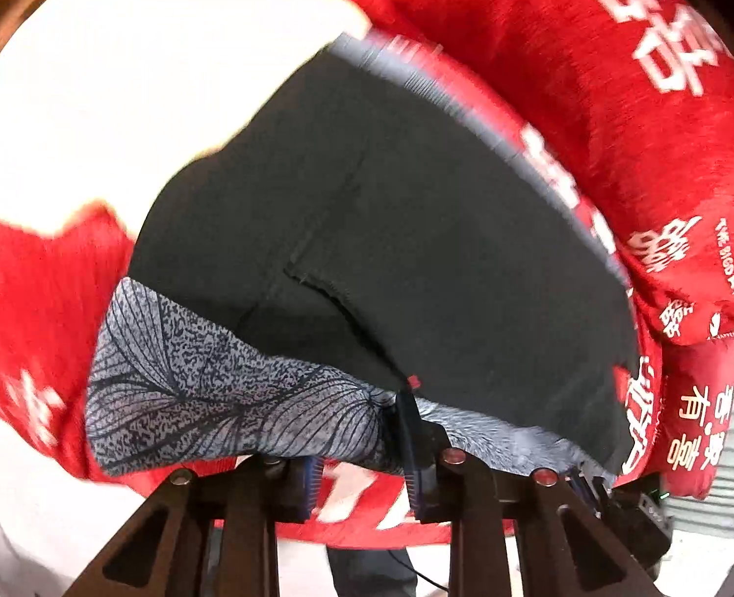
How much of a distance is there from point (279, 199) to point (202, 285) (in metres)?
0.057

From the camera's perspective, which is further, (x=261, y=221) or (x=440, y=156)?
(x=440, y=156)

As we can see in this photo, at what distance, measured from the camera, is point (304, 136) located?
0.157m

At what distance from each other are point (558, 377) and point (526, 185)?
188 millimetres

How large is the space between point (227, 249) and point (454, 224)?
0.138 metres

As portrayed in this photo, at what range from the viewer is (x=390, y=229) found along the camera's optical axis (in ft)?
0.542

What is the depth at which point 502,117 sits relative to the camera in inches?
11.82

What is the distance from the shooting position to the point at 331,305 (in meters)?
0.140

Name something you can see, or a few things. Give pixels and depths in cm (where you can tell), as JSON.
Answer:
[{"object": "red pillow", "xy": [694, 418]}, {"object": "black pants", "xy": [385, 241], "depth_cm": 16.2}, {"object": "grey leaf-patterned band", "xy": [203, 403]}, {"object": "red blanket", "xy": [606, 84]}]

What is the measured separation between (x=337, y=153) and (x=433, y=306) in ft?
0.344

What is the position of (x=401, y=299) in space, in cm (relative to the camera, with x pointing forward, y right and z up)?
(15.8, 1.8, -0.1)

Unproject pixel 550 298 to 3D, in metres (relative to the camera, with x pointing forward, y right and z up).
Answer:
(0.231, 0.161, 0.002)

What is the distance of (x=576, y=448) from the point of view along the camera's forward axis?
0.780 feet

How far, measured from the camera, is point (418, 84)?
0.222m

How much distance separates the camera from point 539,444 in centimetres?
20.6

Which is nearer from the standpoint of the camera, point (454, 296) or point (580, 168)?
point (454, 296)

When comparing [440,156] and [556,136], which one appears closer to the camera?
[440,156]

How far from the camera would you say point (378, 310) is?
0.150 metres
